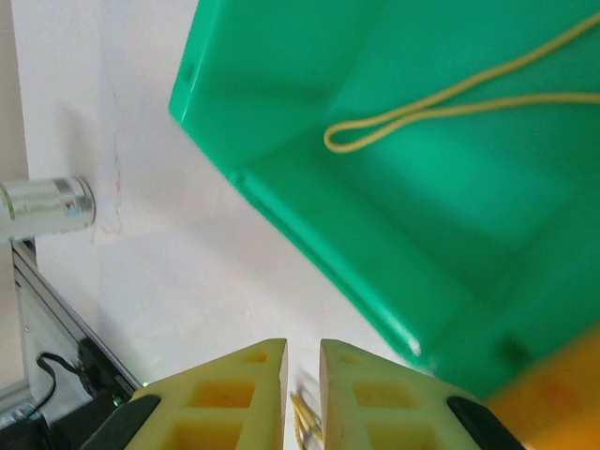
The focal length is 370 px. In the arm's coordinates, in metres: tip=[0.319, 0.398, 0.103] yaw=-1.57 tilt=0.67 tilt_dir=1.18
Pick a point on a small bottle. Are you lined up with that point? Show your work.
Small bottle: pixel (38, 206)
Going straight down, the gripper lands at: (375, 300)
Offset right in the image ≈ -0.303 m
Offset up in the image ≈ -0.001 m
Image right, in the arm's axes = (cos(yaw), sin(yaw)) = (cos(-1.57), sin(-1.57)) = (0.001, -1.000)
Image up, in the arm's axes = (-sin(yaw), cos(yaw)) = (1.000, 0.001)
Move = offset right × image right + offset up × image up = -0.303 × (0.001, -1.000) + (-0.001) × (1.000, 0.001) = (-0.001, 0.303) m
Goal = tip + move = (0.319, 0.398) + (-0.001, 0.303) = (0.318, 0.701) m
Length of the move = √((-0.001)² + 0.303²) = 0.303 m
Lined up (within 0.02 m)? 0.303 ≥ 0.02, so no
